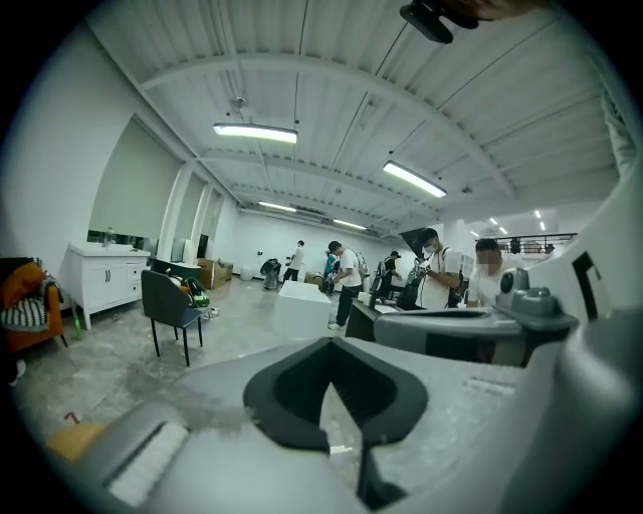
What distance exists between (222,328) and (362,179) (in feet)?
11.416

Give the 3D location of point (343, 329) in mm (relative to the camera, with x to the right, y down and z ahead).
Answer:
(258, 1158, 2486)

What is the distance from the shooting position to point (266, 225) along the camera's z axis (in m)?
4.937

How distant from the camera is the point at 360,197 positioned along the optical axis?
363.5 cm

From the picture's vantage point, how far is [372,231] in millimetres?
5151

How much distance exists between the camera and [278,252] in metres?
5.014

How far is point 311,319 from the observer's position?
199.2cm

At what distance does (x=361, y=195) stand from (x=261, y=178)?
8.319 feet

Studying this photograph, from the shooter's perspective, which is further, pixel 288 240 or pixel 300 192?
pixel 288 240

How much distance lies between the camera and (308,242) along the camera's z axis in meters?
5.154

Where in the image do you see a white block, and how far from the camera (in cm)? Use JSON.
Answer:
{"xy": [300, 307], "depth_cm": 195.8}

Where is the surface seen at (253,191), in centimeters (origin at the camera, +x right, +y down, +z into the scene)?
(-217.9, -210.2, 395.6)

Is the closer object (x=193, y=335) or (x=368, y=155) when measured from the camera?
(x=193, y=335)

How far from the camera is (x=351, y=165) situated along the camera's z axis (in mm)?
2428

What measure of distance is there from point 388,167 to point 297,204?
9.863 feet

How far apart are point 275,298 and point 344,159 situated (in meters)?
3.368

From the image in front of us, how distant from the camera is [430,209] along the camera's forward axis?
317.4cm

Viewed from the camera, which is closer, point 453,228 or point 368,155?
point 368,155

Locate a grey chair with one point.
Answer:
(170, 307)
